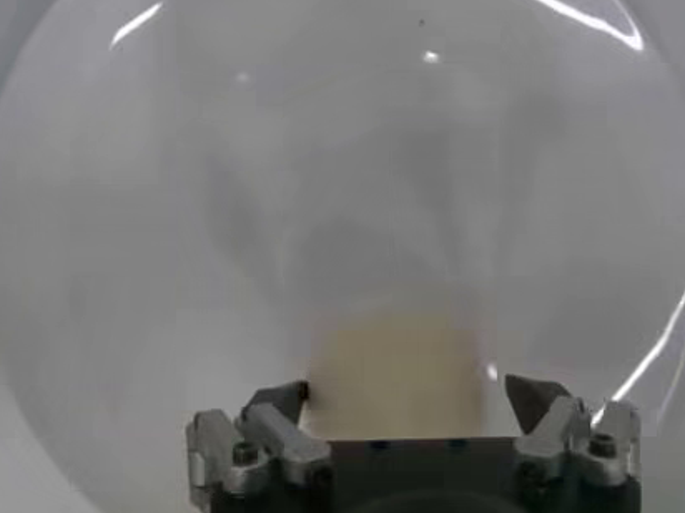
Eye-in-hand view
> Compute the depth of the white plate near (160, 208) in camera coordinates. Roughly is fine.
0.26 m
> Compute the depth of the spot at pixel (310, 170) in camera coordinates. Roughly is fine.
0.26 m
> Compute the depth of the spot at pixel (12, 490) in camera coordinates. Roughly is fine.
0.26 m
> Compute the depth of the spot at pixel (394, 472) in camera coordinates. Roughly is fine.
0.14 m
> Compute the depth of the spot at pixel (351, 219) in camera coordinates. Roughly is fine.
0.26 m
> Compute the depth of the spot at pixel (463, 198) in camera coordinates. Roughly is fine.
0.26 m
